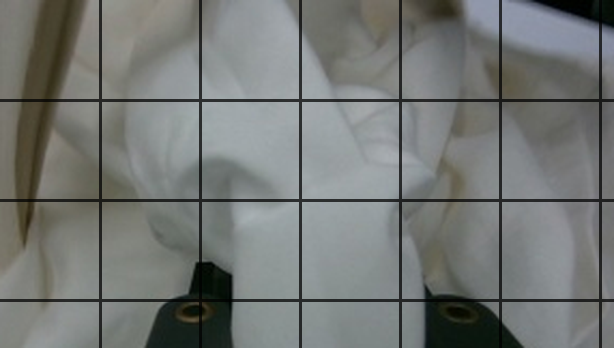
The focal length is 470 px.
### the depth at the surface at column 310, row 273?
7.1 cm

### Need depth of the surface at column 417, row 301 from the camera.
7.0 cm

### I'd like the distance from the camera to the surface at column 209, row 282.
8.5 cm

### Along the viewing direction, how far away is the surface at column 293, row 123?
8.3 cm

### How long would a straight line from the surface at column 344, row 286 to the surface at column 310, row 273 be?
0.5 cm

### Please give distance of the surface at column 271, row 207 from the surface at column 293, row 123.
1.5 cm

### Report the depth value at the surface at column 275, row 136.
8.3 cm

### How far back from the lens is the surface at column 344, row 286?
7.0 cm

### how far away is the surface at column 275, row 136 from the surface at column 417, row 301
3.6 cm

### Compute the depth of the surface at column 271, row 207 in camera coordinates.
7.9 cm

